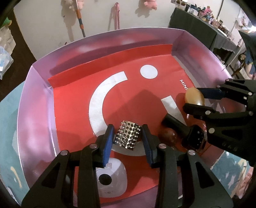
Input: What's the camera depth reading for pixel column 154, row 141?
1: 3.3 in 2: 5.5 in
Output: 1
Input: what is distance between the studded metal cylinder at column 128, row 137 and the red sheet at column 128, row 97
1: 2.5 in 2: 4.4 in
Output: 1
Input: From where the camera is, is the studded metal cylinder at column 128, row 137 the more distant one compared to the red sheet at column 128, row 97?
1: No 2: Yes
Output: 1
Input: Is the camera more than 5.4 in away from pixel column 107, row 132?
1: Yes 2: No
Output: 2
